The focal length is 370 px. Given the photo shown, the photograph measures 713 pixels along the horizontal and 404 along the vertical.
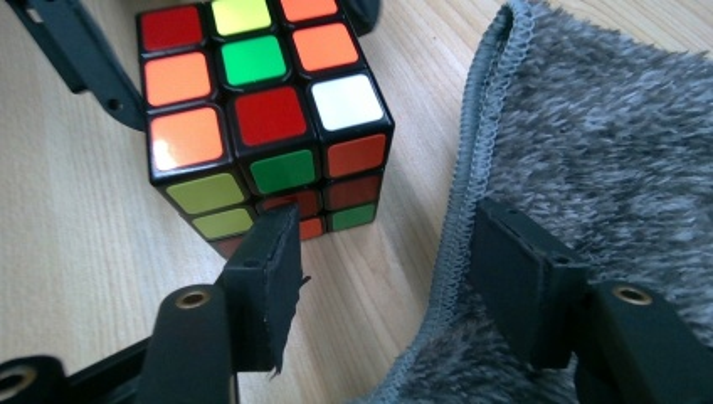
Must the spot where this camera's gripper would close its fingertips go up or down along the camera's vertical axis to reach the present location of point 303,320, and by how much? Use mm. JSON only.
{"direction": "down", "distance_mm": 32}

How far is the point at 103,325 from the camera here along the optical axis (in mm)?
115

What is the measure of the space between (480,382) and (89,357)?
115 millimetres

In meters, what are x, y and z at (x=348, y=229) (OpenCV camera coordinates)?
(-0.003, 0.010, 0.133)

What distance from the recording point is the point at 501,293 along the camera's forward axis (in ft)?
0.264

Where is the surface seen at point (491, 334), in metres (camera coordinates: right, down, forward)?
(0.035, 0.034, 0.093)

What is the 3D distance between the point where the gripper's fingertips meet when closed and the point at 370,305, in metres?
0.029

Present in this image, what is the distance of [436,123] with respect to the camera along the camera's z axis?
155mm

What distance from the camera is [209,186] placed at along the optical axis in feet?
0.251

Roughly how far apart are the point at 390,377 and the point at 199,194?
7.5 centimetres

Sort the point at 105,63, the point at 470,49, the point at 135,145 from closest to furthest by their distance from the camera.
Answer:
the point at 105,63 → the point at 135,145 → the point at 470,49

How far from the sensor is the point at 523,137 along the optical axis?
0.105 meters

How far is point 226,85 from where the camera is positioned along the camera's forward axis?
0.082 m

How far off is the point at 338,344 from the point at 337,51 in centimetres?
8.6

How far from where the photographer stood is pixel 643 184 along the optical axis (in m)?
0.105

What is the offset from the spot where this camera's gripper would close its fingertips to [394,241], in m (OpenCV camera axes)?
(0.005, 0.008, 0.019)

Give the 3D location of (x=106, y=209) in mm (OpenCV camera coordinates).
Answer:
(-91, 3, 133)

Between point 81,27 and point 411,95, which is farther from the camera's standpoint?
point 411,95

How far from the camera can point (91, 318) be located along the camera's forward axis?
11.6cm

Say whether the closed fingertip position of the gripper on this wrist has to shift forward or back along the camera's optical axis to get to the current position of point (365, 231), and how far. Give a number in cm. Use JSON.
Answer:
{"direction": "forward", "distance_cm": 2.0}

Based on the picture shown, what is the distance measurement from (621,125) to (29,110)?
0.710ft

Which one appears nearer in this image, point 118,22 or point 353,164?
point 353,164

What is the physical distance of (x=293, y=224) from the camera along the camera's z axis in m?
0.084

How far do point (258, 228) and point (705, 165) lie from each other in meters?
0.120

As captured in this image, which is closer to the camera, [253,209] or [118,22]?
[253,209]

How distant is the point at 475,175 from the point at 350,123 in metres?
0.044

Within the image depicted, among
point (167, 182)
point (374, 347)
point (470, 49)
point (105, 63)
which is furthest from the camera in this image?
point (470, 49)
